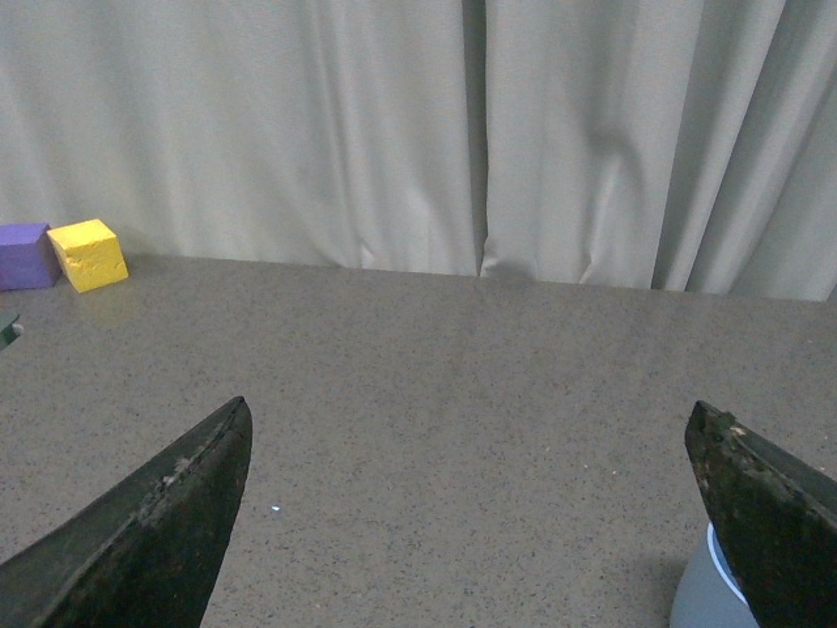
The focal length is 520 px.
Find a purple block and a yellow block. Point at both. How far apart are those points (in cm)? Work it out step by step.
Purple block: pixel (26, 253), depth ≈ 59.1 cm
Yellow block: pixel (88, 253), depth ≈ 60.0 cm
Gap in the image plane ≈ 6.5 cm
Depth gap = 60.0 - 59.1 = 0.9 cm
Straight-line distance = √(gap in the image plane² + depth gap²) = √(6.5² + 0.9²) = 6.6 cm
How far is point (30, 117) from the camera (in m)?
0.584
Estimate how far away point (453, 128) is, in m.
0.580
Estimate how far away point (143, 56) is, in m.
0.549
